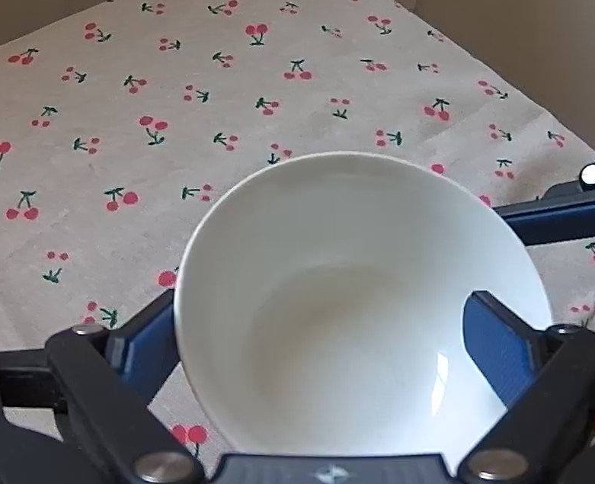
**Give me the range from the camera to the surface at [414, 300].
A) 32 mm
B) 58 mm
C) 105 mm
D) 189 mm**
D)

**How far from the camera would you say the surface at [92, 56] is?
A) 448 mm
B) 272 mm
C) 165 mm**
B)

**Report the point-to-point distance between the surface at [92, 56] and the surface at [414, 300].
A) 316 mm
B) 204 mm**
B)

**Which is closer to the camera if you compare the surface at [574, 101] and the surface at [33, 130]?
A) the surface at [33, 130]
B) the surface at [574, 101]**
A)

